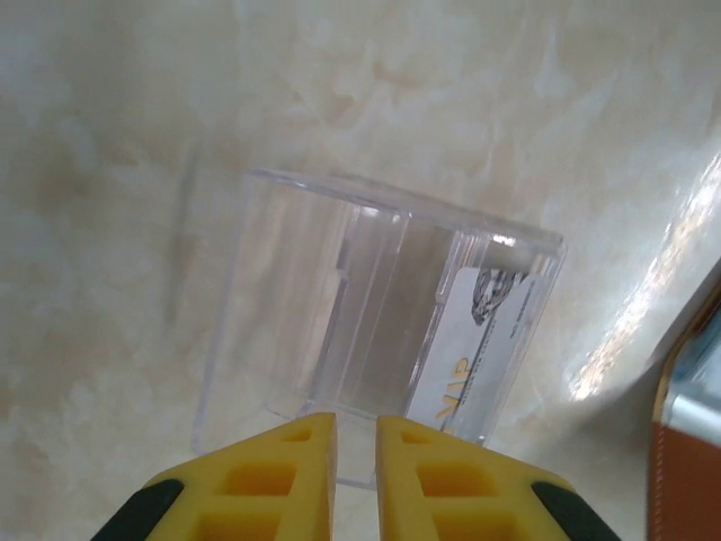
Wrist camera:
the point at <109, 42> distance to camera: 18.9 cm
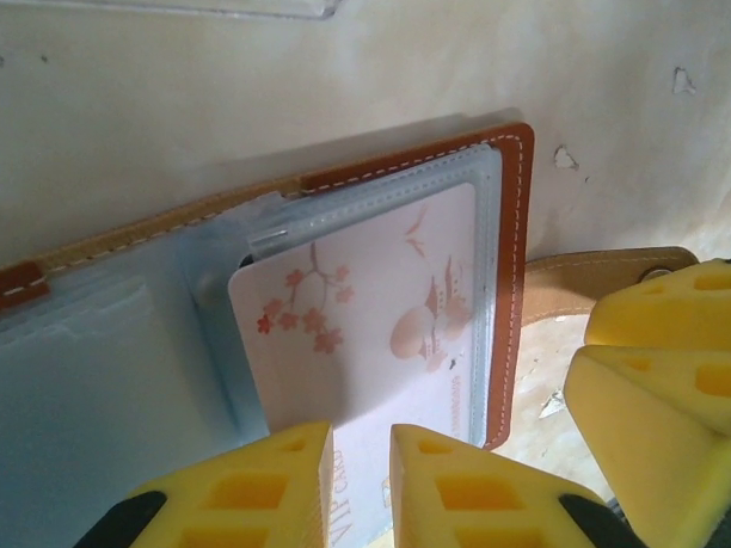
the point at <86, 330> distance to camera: 7.3 cm
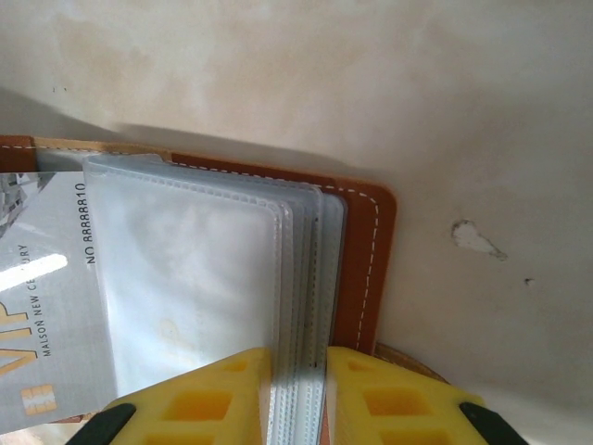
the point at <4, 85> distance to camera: 11.3 cm
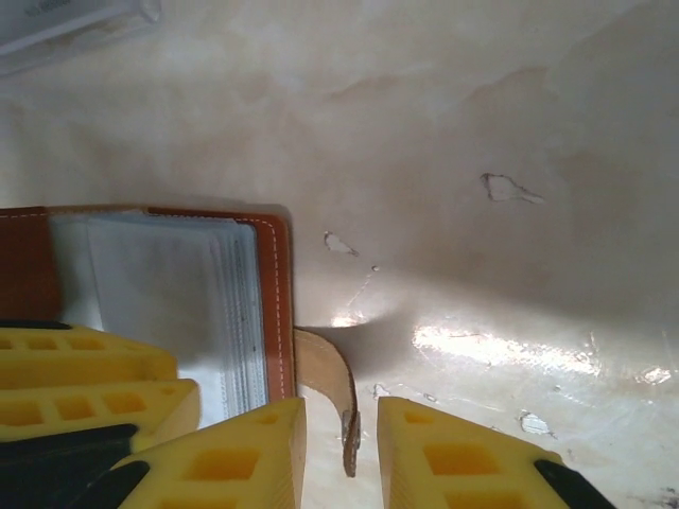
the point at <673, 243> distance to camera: 10.2 cm
